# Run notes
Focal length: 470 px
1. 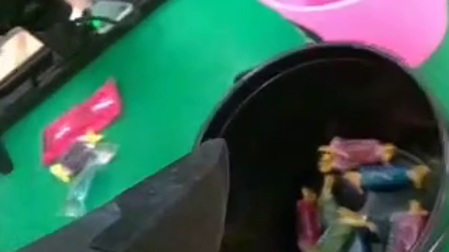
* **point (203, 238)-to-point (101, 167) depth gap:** 40.9 cm
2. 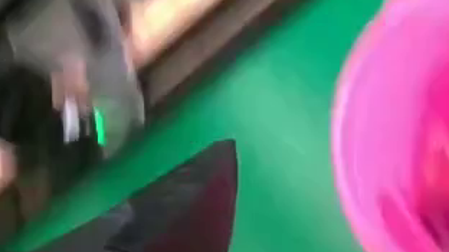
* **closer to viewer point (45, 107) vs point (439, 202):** point (439, 202)
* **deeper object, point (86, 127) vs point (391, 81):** point (86, 127)
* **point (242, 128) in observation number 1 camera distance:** 29.8 cm
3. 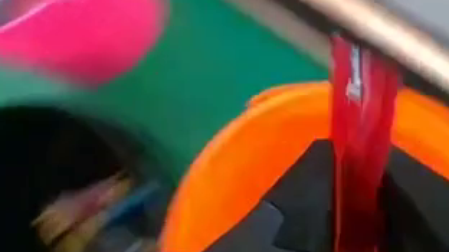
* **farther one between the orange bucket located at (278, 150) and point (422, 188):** the orange bucket located at (278, 150)
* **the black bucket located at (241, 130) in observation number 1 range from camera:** 29.7 cm
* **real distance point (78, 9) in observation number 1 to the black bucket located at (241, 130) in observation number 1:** 40.7 cm
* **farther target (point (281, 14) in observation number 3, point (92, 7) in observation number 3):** point (281, 14) in observation number 3
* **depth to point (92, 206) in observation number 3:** 33.7 cm
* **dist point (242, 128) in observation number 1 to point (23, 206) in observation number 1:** 33.4 cm
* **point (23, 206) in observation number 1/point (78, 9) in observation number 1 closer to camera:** point (23, 206) in observation number 1
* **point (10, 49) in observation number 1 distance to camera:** 68.7 cm
